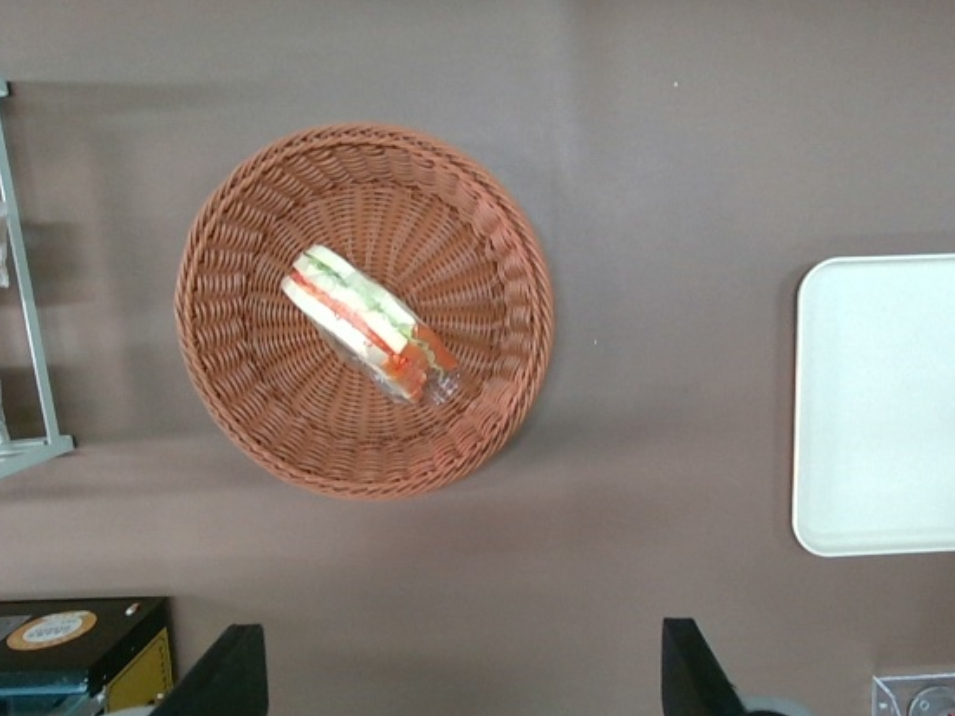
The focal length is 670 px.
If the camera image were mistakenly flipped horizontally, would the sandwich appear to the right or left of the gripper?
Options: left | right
right
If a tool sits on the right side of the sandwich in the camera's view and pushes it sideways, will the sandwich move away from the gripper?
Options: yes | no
yes
